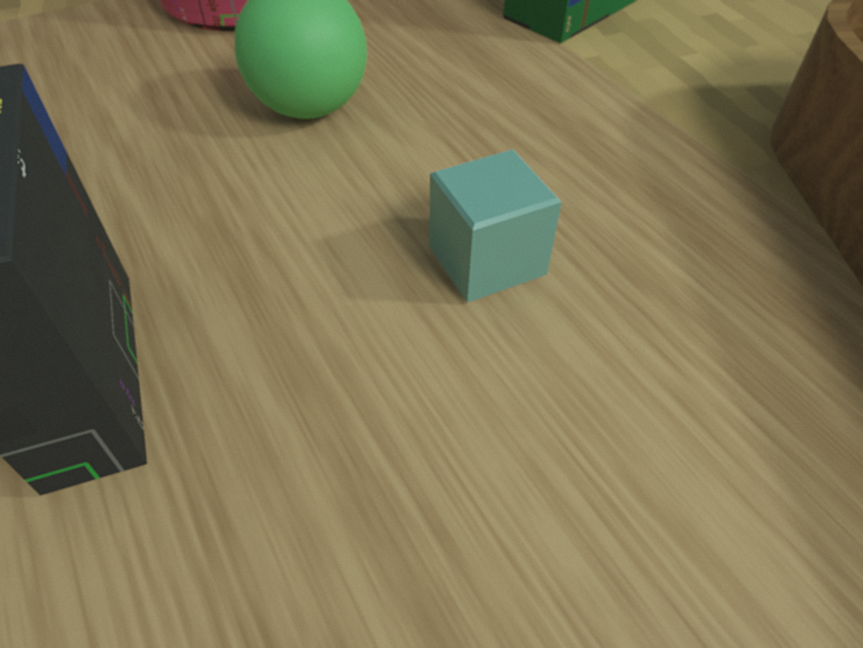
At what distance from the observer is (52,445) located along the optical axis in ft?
0.560

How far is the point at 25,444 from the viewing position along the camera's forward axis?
16.7 cm

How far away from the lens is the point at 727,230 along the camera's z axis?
0.847 ft

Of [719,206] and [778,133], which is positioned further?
[778,133]

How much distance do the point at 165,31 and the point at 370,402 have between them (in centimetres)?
26.9

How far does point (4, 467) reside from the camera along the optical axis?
19.1cm

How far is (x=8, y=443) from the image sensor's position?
0.165 metres

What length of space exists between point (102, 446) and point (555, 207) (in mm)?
151

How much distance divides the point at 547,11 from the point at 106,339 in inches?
10.96

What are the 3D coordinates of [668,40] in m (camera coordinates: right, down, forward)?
(0.127, -0.152, 0.356)

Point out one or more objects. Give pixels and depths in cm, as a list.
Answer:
- ball (300, 54): 26.4 cm
- block (492, 223): 20.7 cm

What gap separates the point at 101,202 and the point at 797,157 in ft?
0.935

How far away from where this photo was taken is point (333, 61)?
0.270 metres

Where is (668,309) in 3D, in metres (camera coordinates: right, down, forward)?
(0.083, -0.005, 0.232)

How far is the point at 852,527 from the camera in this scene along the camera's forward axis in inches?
7.11

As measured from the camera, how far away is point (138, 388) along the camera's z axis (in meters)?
0.206

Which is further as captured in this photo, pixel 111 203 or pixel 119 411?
pixel 111 203

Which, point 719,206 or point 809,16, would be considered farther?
point 809,16
